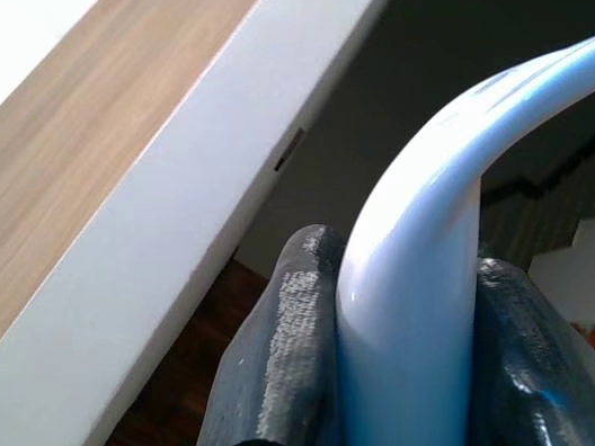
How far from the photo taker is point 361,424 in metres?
0.063

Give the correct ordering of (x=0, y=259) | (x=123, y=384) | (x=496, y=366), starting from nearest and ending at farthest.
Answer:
(x=496, y=366) → (x=123, y=384) → (x=0, y=259)

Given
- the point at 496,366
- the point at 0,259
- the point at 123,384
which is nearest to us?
the point at 496,366

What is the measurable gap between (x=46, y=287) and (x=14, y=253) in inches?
12.53

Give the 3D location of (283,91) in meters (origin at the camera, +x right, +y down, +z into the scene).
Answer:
(-0.024, -0.222, 0.773)

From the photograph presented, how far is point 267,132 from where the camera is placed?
743 millimetres

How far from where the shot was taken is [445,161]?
0.196 ft

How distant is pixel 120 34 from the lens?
2.986 ft

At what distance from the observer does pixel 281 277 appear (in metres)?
0.072

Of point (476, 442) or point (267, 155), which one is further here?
point (267, 155)

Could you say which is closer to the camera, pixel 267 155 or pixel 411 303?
pixel 411 303

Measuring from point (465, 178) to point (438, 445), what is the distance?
0.038 metres

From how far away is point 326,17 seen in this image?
2.719 ft

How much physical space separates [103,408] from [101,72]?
2.073 feet

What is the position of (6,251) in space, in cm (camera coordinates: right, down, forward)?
(-52.2, 5.2, 83.3)

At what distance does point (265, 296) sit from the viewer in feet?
0.228

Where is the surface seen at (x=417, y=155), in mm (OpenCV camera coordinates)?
(17, -9, 63)

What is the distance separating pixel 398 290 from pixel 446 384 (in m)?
0.016

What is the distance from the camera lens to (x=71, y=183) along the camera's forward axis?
2.798 feet

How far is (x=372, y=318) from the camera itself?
6.1 centimetres

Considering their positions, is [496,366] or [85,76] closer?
[496,366]

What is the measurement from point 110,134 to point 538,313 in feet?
2.988

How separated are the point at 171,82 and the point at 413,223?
0.909 metres
